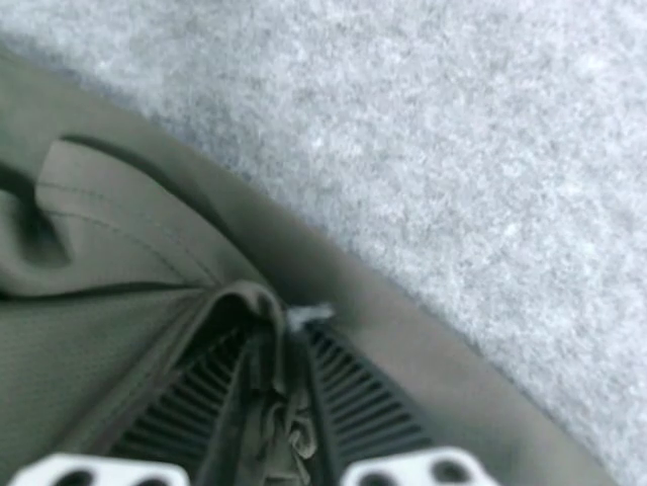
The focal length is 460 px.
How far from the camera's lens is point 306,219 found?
14.7cm

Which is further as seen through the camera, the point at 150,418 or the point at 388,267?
the point at 388,267

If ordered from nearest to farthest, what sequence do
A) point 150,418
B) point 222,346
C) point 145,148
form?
point 150,418 < point 222,346 < point 145,148

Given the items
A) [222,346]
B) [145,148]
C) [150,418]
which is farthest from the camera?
[145,148]

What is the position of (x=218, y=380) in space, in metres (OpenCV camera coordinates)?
(-0.021, 0.030, 0.097)

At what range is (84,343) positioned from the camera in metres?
0.120

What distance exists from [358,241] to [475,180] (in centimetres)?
4.7

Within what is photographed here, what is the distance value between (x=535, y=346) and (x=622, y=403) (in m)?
0.033

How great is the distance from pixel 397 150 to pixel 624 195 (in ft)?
0.275

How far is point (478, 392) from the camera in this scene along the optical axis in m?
0.132

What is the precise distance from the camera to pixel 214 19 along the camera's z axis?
15.9 centimetres

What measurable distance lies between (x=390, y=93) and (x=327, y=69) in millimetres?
24

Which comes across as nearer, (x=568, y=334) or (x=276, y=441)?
(x=276, y=441)

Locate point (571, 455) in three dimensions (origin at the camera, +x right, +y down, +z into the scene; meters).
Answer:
(0.073, 0.062, 0.131)

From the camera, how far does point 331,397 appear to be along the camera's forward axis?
0.093 meters

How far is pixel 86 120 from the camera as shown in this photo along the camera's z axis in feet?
0.439

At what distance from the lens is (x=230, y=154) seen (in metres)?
0.148

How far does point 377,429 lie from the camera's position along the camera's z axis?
84 millimetres

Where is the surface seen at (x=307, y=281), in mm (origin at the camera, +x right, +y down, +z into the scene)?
(-3, 13, 133)

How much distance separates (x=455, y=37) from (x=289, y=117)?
0.071 meters

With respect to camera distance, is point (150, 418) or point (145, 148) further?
point (145, 148)

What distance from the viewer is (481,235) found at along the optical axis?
0.503 feet

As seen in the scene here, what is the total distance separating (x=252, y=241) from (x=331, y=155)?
42mm
